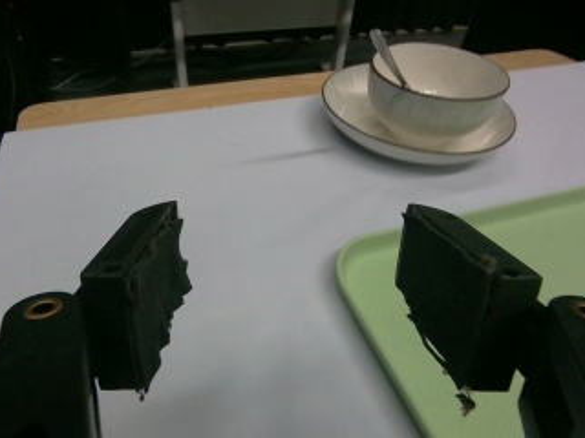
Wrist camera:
What's the depth to the spot at (220, 307)?
(a) 0.24 meters
(b) 1.12 meters
(c) 0.52 meters
Answer: a
Tell me which of the spot at (75, 407) and the spot at (130, 166) sits nearer to the lens.
(a) the spot at (75, 407)
(b) the spot at (130, 166)
Answer: a
What's the range from the camera to the spot at (490, 334)?
(a) 0.05 meters
(b) 0.08 meters
Answer: b
